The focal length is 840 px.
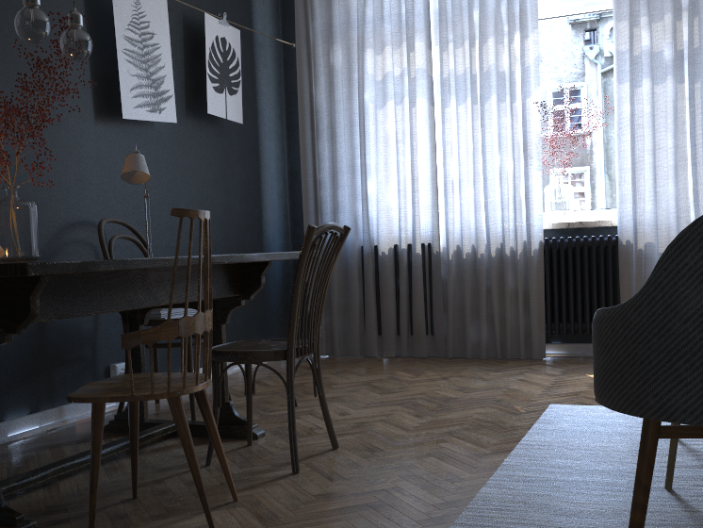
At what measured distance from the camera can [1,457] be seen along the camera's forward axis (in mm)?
3101

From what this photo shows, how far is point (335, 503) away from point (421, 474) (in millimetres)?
374

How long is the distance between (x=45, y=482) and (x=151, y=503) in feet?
1.65

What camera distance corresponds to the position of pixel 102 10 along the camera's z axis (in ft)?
13.5

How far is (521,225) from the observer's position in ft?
16.8

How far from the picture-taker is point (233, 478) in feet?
8.79

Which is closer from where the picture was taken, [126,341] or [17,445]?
[126,341]

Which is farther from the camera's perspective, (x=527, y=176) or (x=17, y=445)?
(x=527, y=176)

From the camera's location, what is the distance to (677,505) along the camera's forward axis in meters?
2.21

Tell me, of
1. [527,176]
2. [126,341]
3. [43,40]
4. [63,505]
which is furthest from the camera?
[527,176]

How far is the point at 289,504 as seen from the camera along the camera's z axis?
7.79 ft

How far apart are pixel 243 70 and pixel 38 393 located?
2626mm

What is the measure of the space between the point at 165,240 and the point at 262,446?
5.76 feet

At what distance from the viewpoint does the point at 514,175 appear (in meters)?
5.09

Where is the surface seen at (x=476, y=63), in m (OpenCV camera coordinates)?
(0.77, -1.23, 5.19)

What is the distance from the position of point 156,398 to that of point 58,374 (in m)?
1.77

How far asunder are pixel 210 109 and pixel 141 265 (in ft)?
8.84

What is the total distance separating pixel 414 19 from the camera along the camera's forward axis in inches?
212

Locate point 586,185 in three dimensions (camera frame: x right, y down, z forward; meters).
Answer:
(1.50, -0.50, 5.36)

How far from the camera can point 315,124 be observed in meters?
5.65

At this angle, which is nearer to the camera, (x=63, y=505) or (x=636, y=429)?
(x=63, y=505)

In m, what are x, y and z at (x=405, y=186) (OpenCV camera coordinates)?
(0.35, -0.50, 5.45)

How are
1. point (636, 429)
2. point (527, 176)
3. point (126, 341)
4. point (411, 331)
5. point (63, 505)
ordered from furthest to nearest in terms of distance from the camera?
point (411, 331) > point (527, 176) > point (636, 429) > point (63, 505) > point (126, 341)
